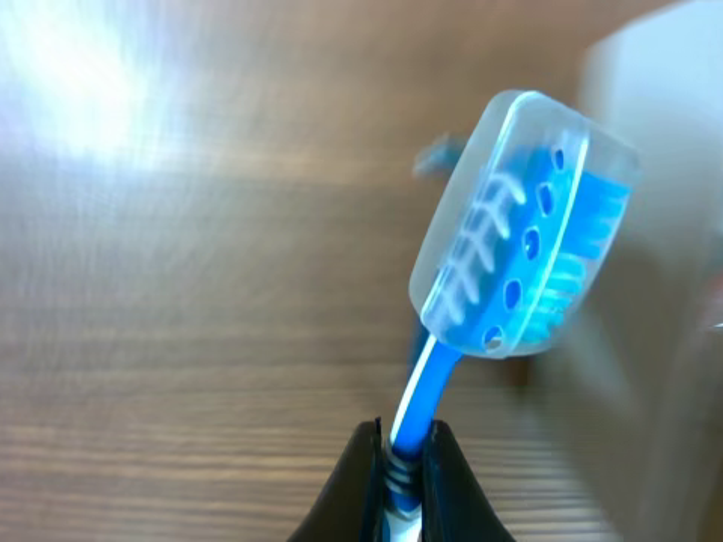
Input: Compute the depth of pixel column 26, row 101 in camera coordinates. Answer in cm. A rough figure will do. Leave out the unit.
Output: 21
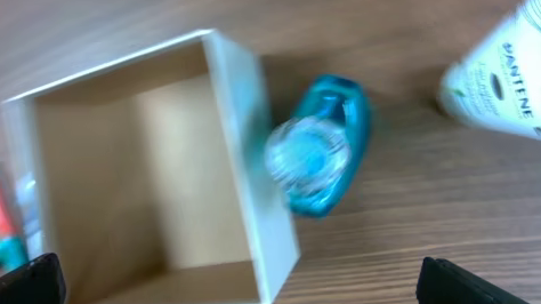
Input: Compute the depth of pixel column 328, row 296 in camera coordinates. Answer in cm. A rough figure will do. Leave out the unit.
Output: 33
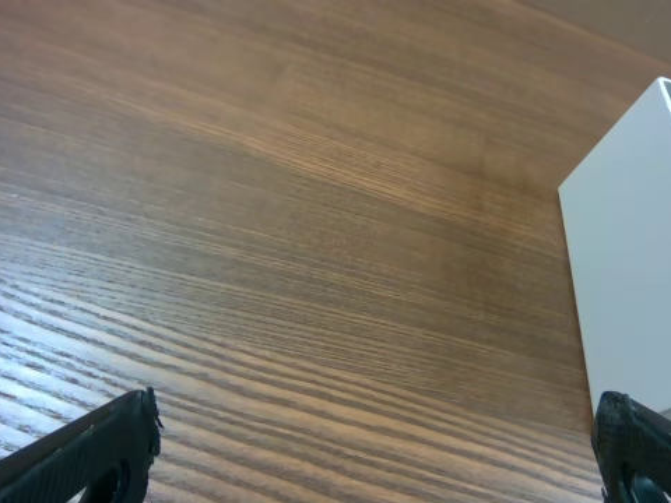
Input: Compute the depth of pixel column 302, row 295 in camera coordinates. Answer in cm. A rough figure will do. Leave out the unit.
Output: 24
